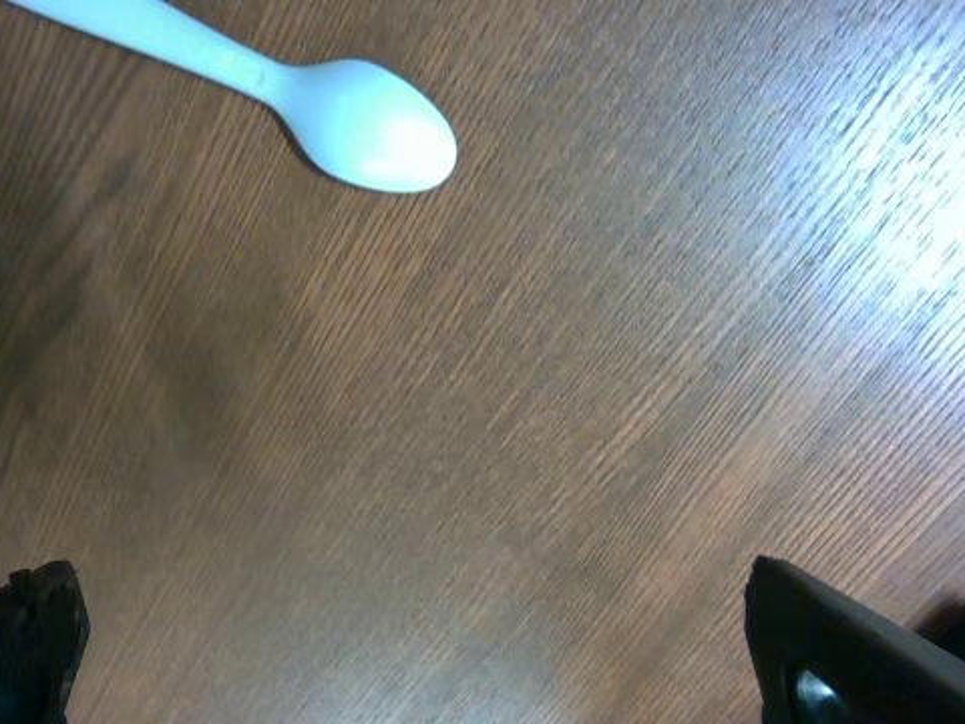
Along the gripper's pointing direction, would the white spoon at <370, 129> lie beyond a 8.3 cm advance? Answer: Yes.
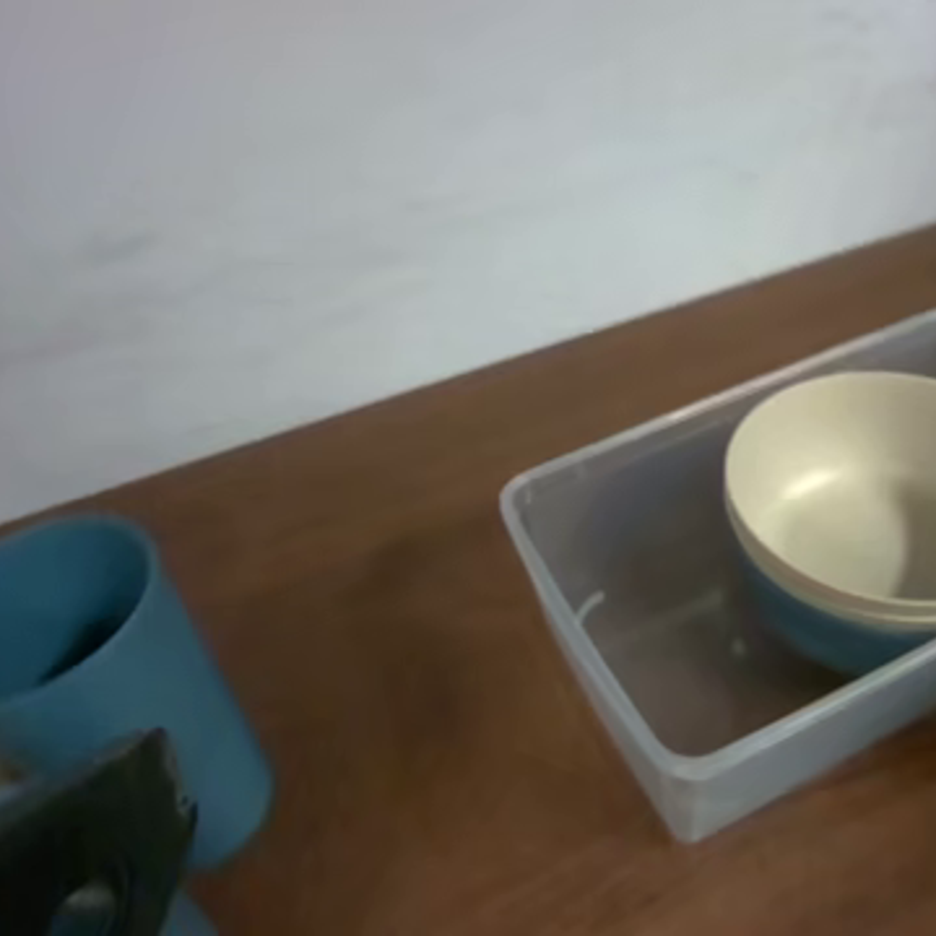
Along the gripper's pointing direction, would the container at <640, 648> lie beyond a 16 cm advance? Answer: Yes.
